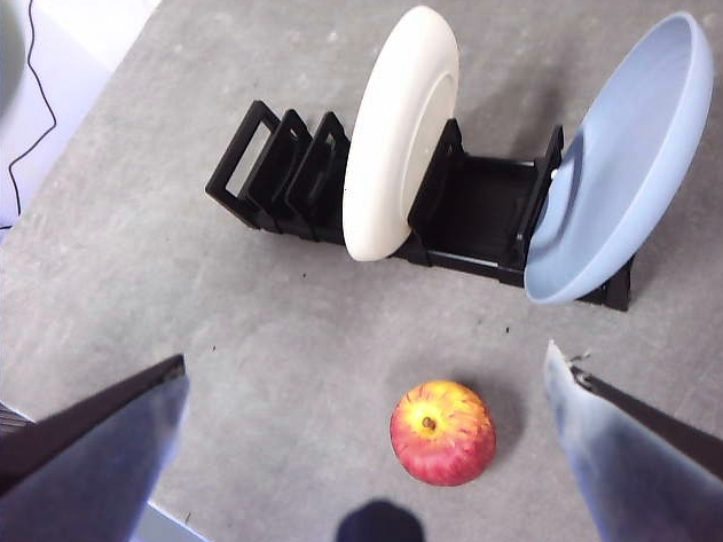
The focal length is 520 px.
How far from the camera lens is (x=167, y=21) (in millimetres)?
900

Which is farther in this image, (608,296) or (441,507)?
(608,296)

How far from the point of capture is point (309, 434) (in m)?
0.089

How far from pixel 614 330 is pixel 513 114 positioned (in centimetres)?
24.1

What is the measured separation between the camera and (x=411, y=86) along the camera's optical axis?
0.331m

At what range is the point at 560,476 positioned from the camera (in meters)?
0.359

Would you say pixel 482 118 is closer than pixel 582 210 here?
No

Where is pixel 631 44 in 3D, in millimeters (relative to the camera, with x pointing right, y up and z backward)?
(258, 217, -490)

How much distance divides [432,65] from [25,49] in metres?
0.943

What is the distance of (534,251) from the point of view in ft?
1.363

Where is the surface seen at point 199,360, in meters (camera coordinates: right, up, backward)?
(-0.168, -0.093, -0.544)

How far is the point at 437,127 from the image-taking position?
1.354 ft

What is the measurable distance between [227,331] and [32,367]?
0.969 feet

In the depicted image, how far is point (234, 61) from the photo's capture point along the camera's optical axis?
2.495ft

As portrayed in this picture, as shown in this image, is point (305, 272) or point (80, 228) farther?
point (80, 228)

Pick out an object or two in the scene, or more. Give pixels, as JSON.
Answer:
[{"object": "apple", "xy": [442, 430]}]

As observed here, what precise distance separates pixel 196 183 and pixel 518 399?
485mm

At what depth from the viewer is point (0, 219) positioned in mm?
1033
